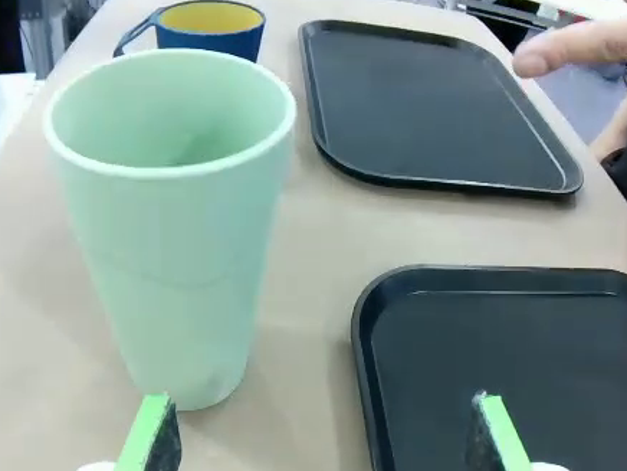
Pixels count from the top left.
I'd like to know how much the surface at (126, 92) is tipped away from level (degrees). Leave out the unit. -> 85
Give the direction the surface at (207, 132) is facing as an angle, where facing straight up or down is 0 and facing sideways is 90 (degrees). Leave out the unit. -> 85
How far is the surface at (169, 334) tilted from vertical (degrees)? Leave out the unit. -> 5
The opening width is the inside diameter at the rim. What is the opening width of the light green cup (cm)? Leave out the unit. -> 8
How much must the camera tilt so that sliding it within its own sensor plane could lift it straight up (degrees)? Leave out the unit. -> 43
